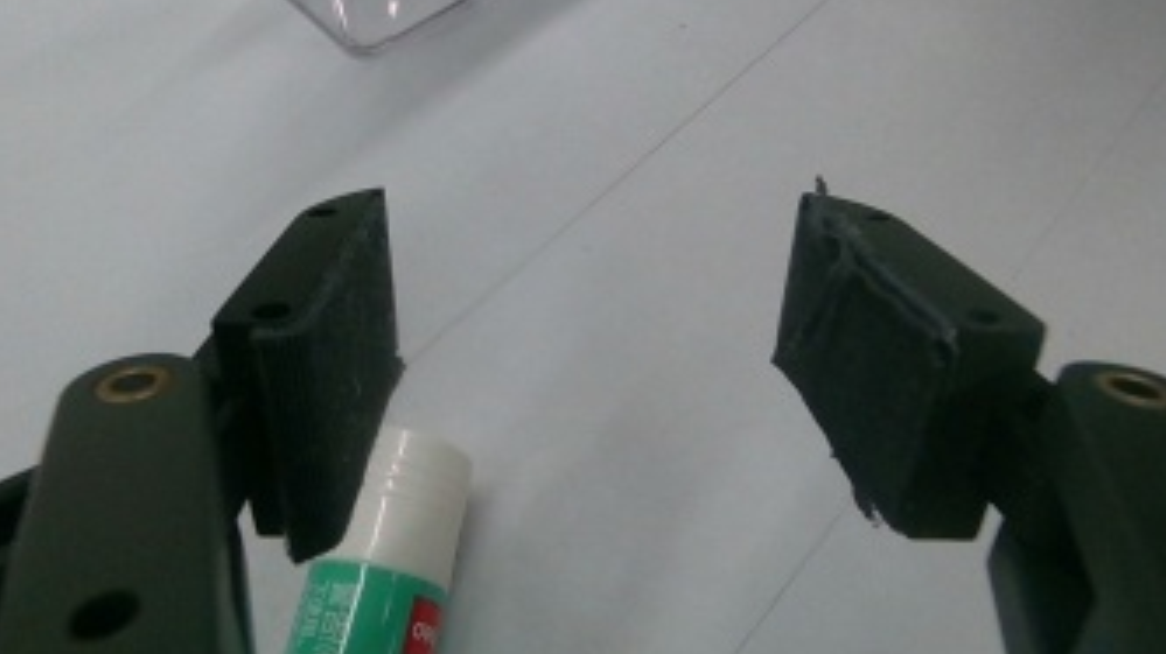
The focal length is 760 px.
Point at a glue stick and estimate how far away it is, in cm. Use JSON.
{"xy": [362, 645], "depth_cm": 12.3}
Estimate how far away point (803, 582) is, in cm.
14.9
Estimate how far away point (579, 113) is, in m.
0.216
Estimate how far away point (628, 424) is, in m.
0.167
